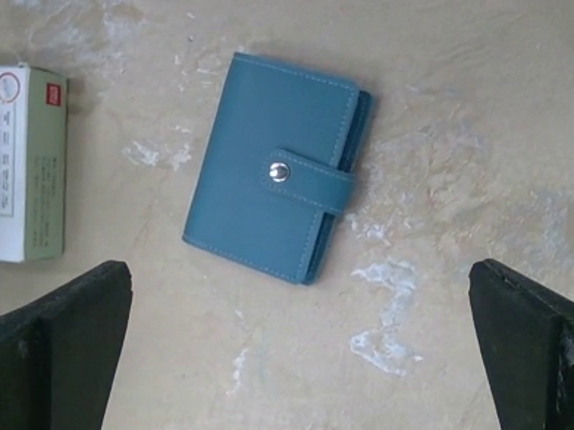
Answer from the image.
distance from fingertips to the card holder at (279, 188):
14 cm
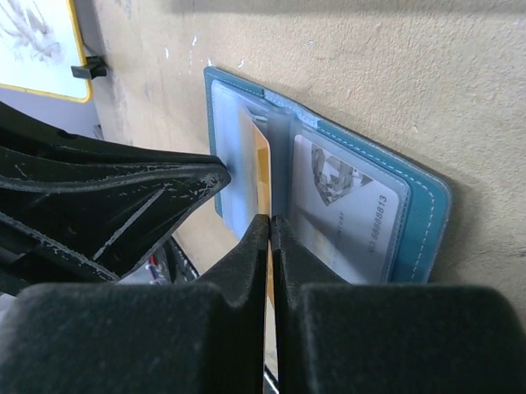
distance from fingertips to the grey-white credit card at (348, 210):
4 cm
